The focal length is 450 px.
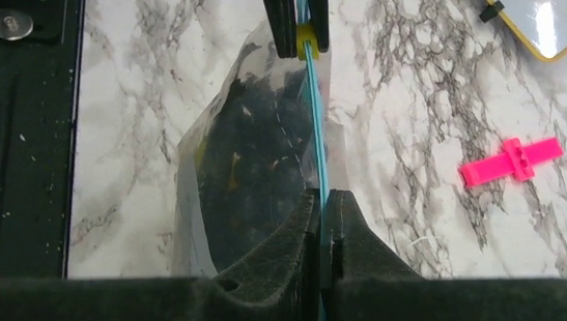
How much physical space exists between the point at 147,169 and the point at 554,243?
433mm

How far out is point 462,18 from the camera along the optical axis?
0.544 meters

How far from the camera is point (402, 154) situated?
45.9cm

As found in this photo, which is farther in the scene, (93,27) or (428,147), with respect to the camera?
(428,147)

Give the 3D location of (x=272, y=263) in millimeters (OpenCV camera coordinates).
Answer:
(-2, 19, 86)

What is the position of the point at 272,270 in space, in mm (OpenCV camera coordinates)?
(-2, 20, 82)

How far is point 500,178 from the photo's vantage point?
481mm

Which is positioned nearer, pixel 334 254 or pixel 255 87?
pixel 334 254

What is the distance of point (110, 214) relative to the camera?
37.7 cm

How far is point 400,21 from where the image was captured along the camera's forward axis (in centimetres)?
51.5

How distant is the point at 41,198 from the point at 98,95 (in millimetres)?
94

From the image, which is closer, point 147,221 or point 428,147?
point 147,221

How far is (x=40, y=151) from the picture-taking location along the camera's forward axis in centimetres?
37.8

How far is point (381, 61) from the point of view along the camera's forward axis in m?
0.490

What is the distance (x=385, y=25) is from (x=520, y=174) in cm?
23.2

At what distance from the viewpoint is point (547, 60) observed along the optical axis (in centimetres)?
51.6

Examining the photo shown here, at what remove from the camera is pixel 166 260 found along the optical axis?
375 mm

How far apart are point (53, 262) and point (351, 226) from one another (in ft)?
1.039

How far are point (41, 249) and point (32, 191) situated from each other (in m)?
0.045

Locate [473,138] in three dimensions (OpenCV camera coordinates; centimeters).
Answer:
(21.7, -2.5, 49.0)

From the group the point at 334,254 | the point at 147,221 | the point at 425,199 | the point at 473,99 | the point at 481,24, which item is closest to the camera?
the point at 334,254

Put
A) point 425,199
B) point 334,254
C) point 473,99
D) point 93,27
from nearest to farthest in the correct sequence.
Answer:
point 334,254 < point 93,27 < point 425,199 < point 473,99
